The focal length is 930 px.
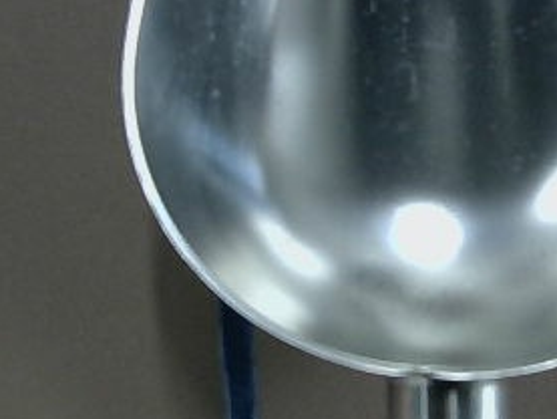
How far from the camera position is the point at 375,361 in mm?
131

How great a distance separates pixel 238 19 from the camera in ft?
0.491

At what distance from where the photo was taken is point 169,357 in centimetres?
18.8

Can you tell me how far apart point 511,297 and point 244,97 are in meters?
0.052

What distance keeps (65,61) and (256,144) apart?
0.205ft

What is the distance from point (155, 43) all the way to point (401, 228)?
0.152 feet

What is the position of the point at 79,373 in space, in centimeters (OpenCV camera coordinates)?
(-3.9, 3.3, 18.9)

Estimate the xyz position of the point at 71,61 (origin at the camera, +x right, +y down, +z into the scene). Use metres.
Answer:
(-0.041, -0.029, 0.191)

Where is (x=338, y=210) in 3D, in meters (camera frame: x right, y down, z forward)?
(0.009, 0.000, 0.143)

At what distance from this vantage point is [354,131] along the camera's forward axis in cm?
14.7

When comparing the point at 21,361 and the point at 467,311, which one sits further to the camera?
the point at 21,361

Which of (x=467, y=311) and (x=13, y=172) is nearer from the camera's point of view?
(x=467, y=311)

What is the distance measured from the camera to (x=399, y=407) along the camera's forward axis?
12.9cm

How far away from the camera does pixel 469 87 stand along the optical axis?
0.147 meters

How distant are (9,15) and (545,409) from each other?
13.3 centimetres

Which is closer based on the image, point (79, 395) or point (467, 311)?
point (467, 311)

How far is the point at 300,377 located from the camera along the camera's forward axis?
0.185 meters

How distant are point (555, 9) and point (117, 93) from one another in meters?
0.088

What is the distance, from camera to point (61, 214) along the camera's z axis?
0.625 feet

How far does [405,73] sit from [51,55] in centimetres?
7.8

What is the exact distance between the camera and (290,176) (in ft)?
0.475
